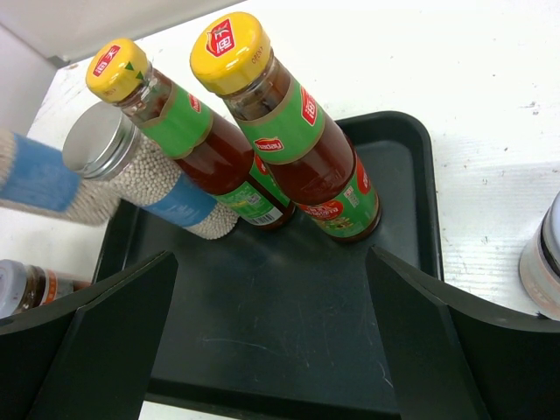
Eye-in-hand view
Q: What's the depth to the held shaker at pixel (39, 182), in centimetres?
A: Approximately 26.0 centimetres
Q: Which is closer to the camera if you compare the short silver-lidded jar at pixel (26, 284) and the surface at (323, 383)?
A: The surface at (323, 383)
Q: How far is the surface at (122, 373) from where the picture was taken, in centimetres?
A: Approximately 9.9 centimetres
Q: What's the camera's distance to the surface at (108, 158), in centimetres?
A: Approximately 22.3 centimetres
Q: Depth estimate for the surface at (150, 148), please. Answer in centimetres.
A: Approximately 24.2 centimetres
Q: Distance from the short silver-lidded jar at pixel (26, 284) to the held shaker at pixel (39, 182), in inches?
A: Approximately 4.6 inches
